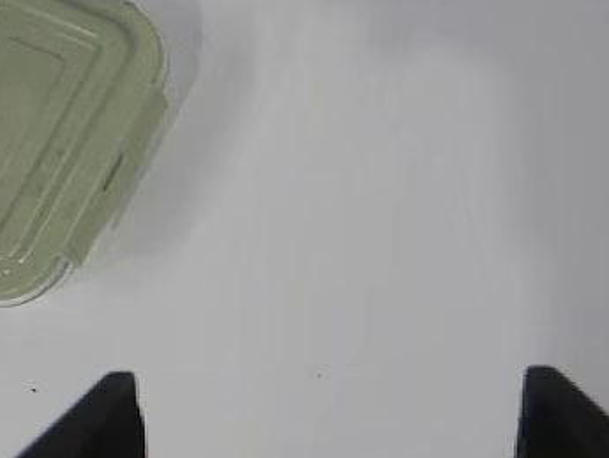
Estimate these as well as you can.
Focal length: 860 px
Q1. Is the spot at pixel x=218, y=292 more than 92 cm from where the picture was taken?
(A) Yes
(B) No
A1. (B) No

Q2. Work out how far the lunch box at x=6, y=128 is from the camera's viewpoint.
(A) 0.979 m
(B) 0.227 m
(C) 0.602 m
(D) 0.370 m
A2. (D) 0.370 m

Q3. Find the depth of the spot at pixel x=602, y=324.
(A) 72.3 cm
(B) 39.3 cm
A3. (B) 39.3 cm

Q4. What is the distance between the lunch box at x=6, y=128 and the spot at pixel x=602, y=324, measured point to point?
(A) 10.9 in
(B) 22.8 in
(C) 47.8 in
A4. (A) 10.9 in

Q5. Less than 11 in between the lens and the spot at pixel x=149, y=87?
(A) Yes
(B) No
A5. (B) No

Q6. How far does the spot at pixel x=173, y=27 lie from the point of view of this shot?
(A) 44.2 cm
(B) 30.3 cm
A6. (A) 44.2 cm

